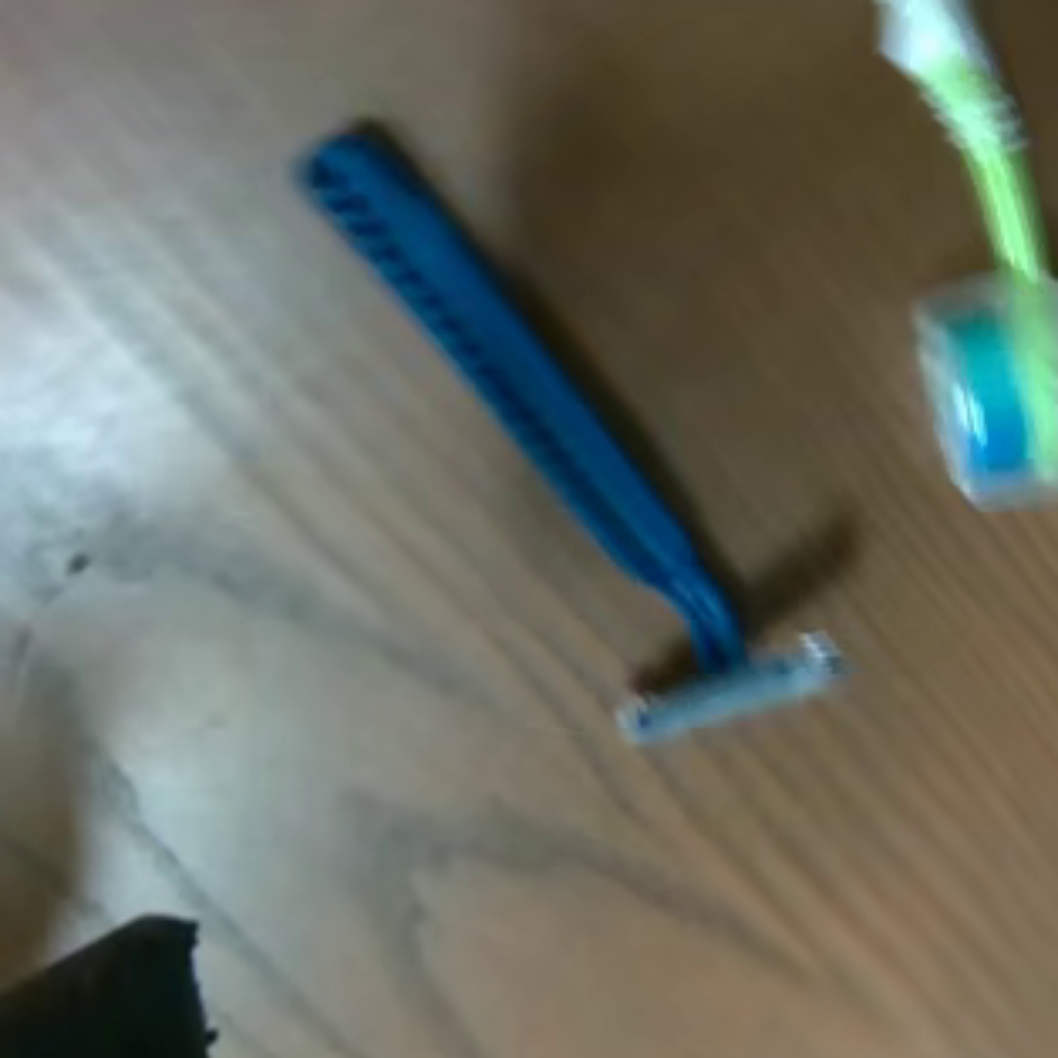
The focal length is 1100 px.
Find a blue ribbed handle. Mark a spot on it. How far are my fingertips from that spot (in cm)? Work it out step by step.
Where the fingertips would meet: pixel (685, 968), depth: about 9.5 cm
Blue ribbed handle: pixel (372, 193), depth: about 16.0 cm
Ahead = object depth - fingertip depth = 16.0 - 9.5 = 6.5 cm
Right of the fingertips: about -4.7 cm
Down from the fingertips: about -9.1 cm
Total distance = sqrt(ahead^2 + right^2 + down^2) = sqrt(6.5^2 + (-4.7)^2 + (-9.1)^2) = 12.1 cm
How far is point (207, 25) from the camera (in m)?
0.153
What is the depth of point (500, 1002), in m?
0.230
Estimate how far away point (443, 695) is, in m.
0.199
